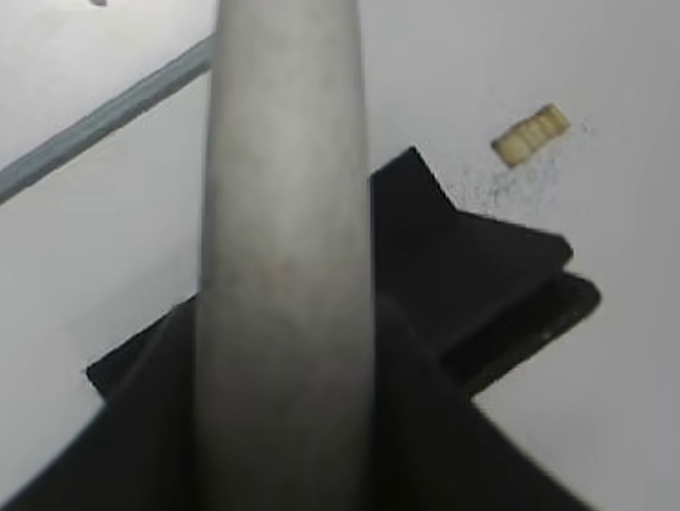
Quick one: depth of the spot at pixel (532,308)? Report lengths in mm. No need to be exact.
Looks like 260 millimetres.
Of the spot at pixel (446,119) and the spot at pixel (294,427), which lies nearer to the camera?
That would be the spot at pixel (294,427).
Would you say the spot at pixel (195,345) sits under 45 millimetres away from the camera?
No
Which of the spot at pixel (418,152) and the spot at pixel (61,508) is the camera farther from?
The spot at pixel (418,152) lies farther out.
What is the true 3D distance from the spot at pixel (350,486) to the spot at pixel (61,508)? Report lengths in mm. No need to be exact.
approx 28 millimetres
